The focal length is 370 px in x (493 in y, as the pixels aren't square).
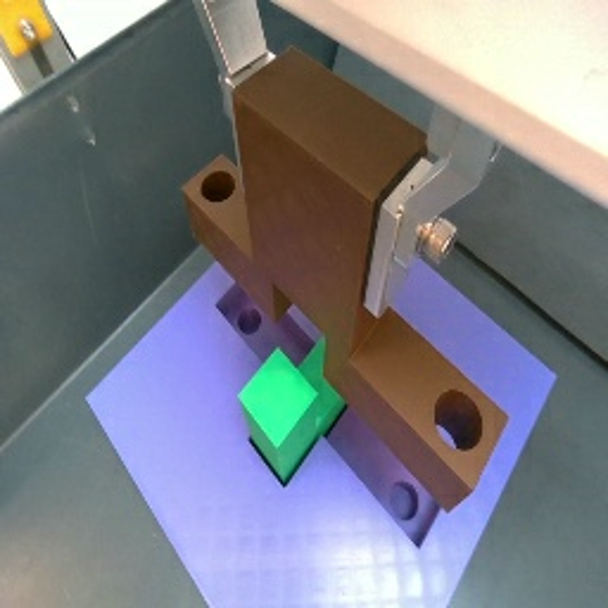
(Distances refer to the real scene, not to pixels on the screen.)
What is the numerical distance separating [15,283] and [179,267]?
5.16 inches

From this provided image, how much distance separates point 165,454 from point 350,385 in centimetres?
13.4

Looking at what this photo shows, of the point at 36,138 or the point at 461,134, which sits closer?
the point at 461,134

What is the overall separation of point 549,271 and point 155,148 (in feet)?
1.14

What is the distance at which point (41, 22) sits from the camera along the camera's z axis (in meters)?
0.27

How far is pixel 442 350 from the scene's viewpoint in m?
0.26

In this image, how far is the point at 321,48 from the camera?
380 mm

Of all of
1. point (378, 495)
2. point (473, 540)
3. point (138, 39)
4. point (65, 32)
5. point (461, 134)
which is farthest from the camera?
point (65, 32)

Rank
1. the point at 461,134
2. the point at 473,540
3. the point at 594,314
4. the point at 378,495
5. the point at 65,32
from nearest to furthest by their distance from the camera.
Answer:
the point at 461,134
the point at 473,540
the point at 378,495
the point at 594,314
the point at 65,32

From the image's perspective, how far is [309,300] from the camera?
158mm

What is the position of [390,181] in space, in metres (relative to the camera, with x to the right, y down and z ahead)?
(0.026, -0.026, 0.105)

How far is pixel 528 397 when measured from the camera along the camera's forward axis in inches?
9.66

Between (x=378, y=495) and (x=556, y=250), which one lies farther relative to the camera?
(x=556, y=250)

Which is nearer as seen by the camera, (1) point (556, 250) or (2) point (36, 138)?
(2) point (36, 138)

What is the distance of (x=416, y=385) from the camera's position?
0.509ft

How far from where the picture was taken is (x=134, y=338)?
0.33 metres

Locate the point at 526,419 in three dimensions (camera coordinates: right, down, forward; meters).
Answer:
(0.149, 0.057, 0.240)

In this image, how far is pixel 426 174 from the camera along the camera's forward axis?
10.2 centimetres

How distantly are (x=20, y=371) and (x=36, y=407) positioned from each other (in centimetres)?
3.1

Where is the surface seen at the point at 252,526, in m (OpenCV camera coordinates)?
(-0.026, 0.099, 0.219)

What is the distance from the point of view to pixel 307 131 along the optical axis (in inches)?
4.51

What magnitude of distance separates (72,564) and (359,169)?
28.7cm

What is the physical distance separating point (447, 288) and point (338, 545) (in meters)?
0.16
